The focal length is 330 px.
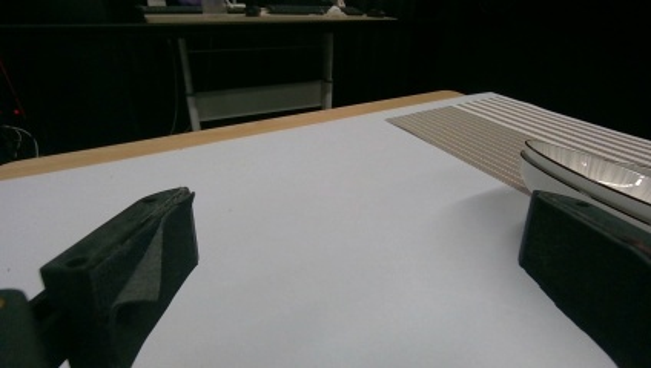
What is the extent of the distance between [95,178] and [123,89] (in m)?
1.214

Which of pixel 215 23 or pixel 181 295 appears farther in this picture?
pixel 215 23

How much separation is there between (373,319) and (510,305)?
0.313 feet

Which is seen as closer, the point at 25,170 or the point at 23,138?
the point at 25,170

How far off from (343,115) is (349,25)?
3.257 ft

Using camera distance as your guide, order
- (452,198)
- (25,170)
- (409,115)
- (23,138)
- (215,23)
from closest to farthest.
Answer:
(452,198), (25,170), (409,115), (215,23), (23,138)

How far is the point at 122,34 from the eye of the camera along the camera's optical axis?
111.2 centimetres

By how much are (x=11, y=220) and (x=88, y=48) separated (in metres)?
1.290

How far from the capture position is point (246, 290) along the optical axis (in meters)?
0.226

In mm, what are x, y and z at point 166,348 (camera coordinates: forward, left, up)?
(187, 90, -93)

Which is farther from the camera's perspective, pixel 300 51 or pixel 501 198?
pixel 300 51

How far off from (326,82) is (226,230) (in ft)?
5.430

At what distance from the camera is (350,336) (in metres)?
0.199

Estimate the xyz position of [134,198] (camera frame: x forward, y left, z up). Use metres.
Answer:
(0.316, 0.182, -0.013)

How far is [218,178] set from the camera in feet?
1.153

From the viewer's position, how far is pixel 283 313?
21.2 centimetres

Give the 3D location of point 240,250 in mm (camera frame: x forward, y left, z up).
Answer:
(260, 67, -52)

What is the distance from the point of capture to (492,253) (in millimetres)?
267

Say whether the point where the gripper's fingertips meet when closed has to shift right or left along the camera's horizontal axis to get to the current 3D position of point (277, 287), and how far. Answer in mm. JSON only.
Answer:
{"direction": "left", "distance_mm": 43}

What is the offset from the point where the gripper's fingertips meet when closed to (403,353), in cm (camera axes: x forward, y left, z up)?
(7.7, -3.5, -9.0)

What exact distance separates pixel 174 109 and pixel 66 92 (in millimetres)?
412

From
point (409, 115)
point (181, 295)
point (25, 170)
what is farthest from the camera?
point (409, 115)

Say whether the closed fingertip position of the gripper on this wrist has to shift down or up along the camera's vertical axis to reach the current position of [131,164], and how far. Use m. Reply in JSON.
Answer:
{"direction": "up", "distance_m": 0.030}

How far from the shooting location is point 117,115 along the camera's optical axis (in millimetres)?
1387

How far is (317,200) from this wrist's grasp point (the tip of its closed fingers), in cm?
21.2

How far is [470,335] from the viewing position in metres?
0.203

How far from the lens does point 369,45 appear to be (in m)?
1.991
